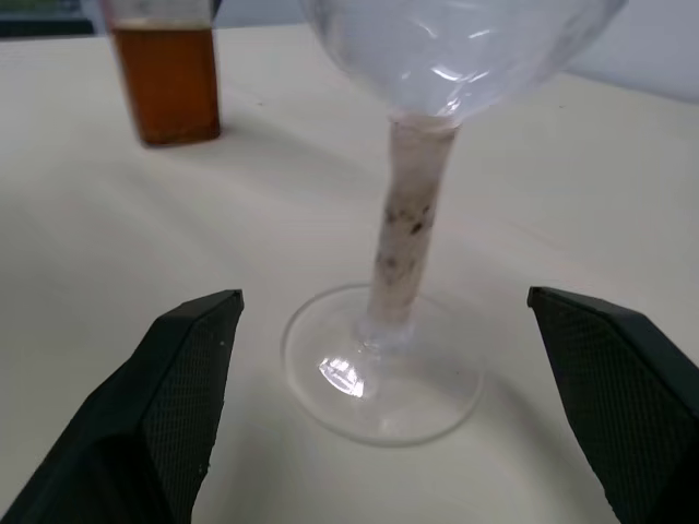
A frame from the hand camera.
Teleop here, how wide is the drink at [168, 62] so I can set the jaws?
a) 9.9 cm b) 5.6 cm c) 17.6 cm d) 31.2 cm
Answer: b
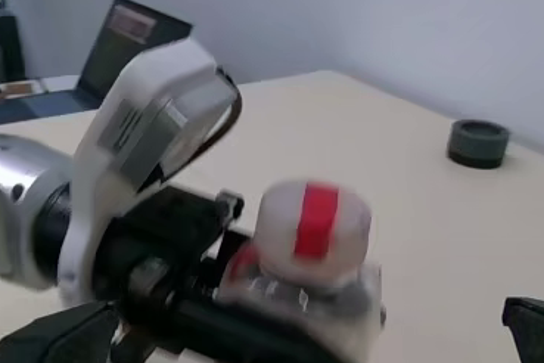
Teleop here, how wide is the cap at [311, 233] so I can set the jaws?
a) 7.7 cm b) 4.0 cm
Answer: b
